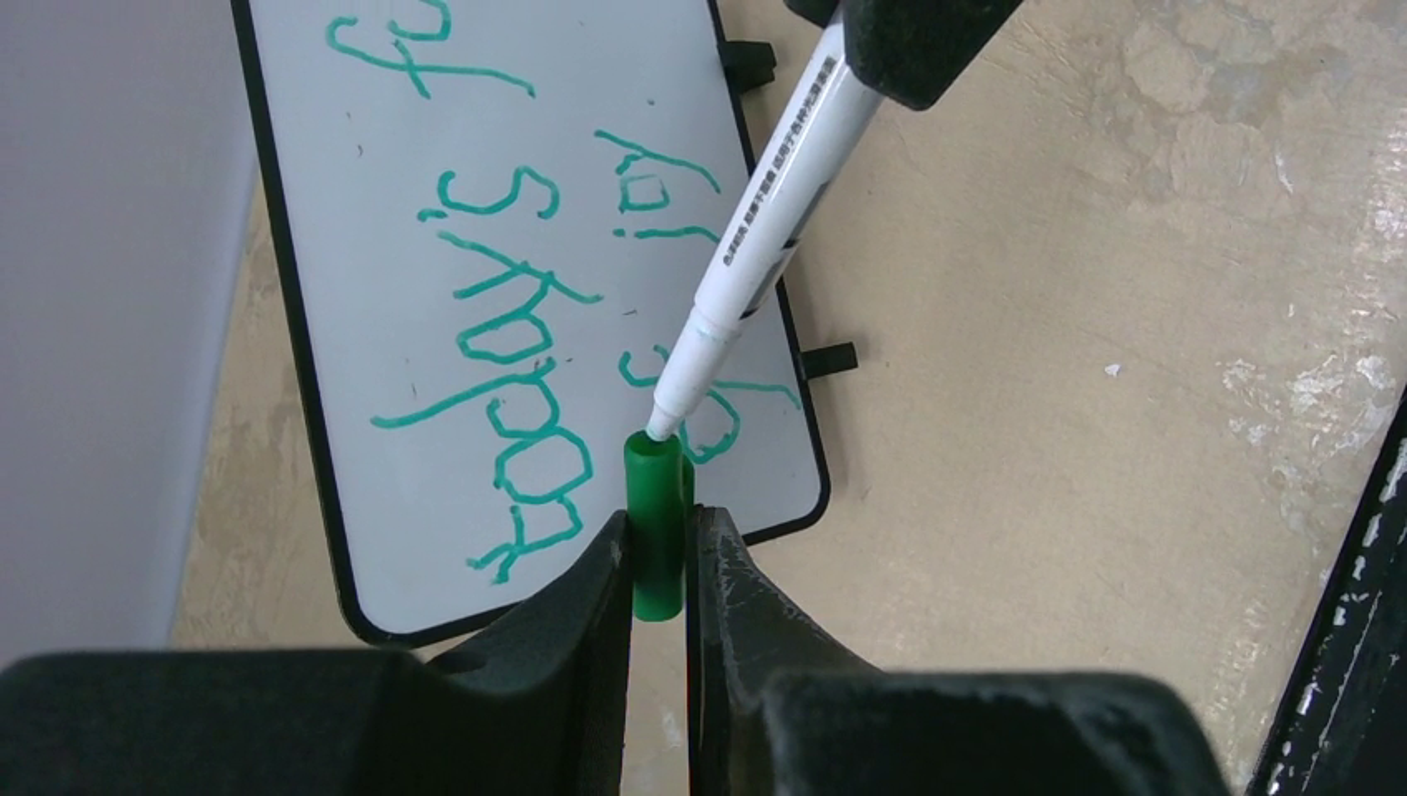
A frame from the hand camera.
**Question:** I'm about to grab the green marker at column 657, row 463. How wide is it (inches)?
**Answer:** 0.4 in

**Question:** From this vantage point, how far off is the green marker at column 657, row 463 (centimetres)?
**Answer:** 13.0 cm

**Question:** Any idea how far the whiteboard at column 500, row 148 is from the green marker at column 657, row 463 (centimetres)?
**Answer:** 20.7 cm

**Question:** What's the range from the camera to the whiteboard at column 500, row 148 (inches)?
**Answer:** 11.3 in

